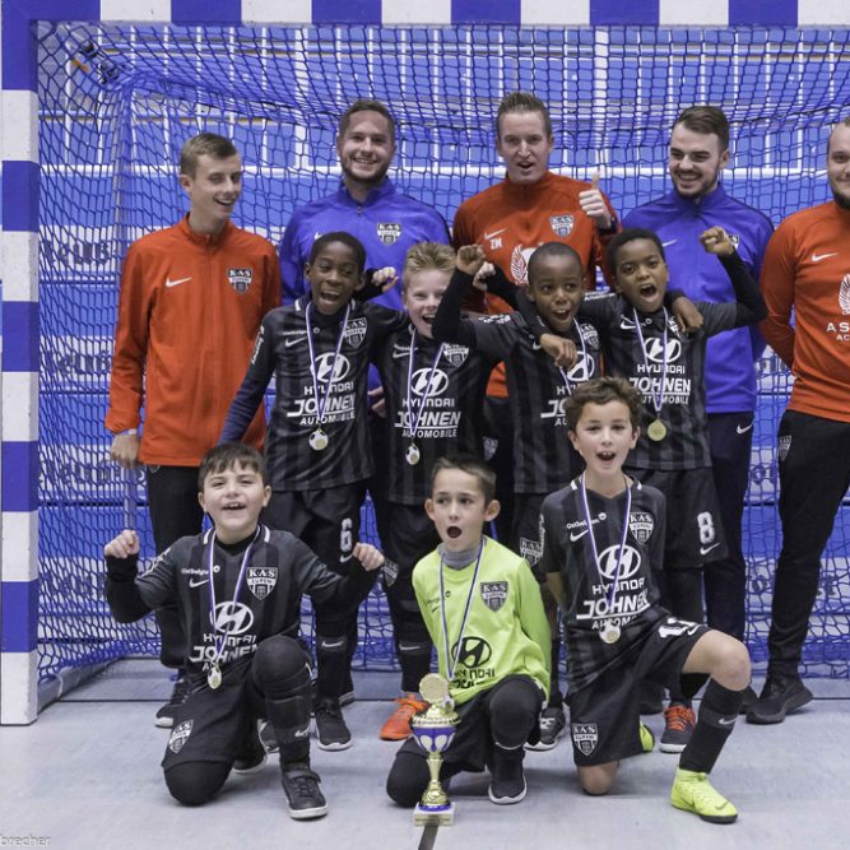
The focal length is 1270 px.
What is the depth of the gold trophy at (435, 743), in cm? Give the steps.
Opposite edges: (436, 673), (430, 825)
True size ≈ 36.8 cm
Size in pixels = √((436 − 430)² + (825 − 673)²) = 152 px
Depth = focal length × true size / size in pixels = 1270 × 36.8 / 152 = 307.5 cm
